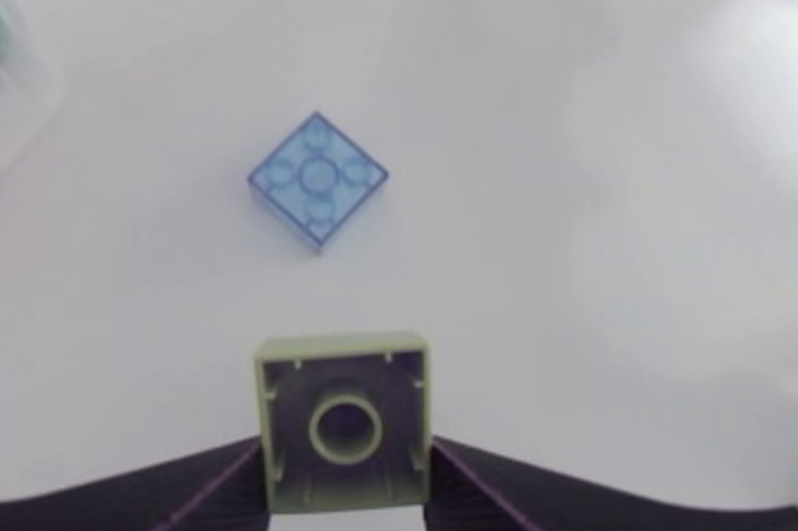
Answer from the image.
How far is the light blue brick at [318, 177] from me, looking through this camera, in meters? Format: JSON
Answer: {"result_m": 0.160}
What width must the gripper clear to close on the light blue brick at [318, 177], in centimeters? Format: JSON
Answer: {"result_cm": 3.0}
